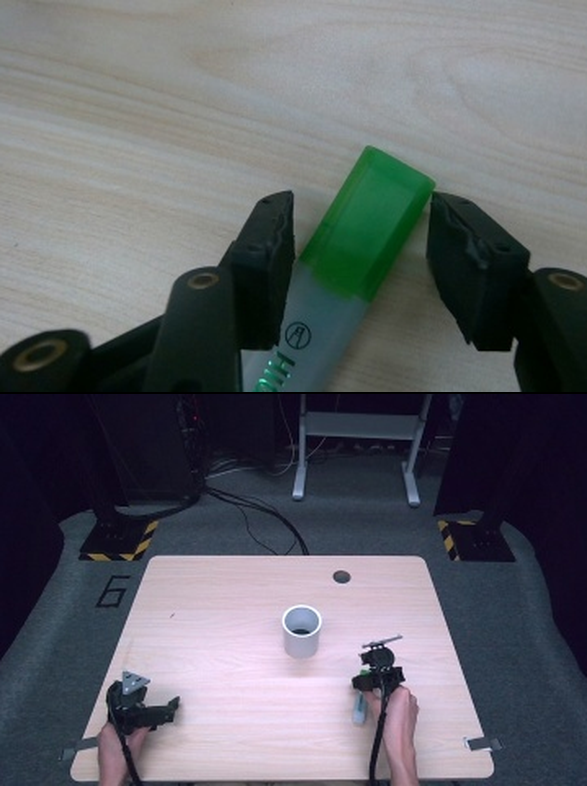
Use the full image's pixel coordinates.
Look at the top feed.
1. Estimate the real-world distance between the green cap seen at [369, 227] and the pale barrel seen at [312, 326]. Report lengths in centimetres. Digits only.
3.2
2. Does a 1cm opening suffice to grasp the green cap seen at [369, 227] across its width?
No.
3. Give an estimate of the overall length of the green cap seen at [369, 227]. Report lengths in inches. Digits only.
1.7
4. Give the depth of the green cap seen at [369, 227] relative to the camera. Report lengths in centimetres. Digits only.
10.6
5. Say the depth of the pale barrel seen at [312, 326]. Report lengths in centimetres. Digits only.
9.8
